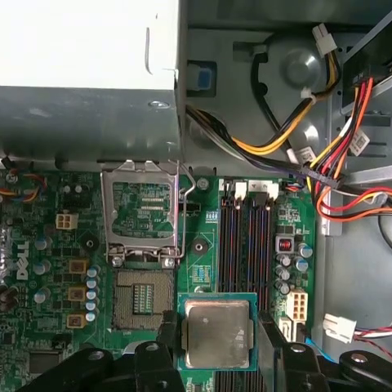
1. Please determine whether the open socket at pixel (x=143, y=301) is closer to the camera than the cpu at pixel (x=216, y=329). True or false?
false
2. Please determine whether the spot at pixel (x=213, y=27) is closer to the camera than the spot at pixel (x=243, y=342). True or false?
false
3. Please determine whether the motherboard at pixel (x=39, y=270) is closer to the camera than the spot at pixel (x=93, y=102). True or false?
false
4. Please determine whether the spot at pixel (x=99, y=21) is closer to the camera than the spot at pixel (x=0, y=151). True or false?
true
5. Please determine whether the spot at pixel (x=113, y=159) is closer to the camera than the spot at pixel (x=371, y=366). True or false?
false
